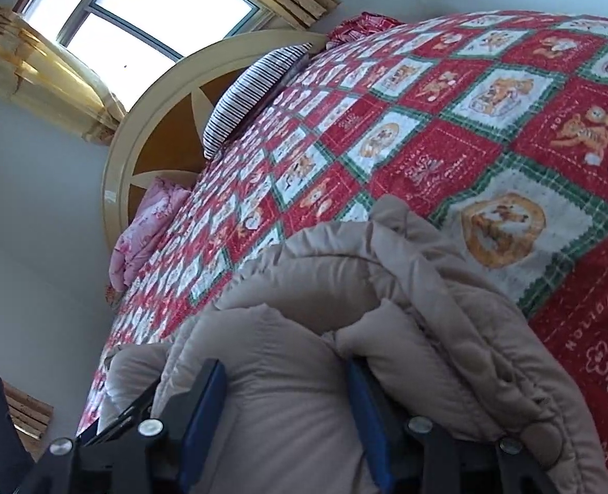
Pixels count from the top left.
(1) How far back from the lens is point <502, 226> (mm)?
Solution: I'd estimate 135 mm.
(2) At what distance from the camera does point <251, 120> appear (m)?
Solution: 1.160 m from the camera.
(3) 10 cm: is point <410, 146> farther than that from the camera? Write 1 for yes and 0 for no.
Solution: 1
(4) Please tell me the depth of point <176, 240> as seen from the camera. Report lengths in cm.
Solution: Around 90.6 cm.
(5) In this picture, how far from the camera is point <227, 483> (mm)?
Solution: Somewhere near 76 mm.
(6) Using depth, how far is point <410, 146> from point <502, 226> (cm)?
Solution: About 12.9 cm, straight-line.
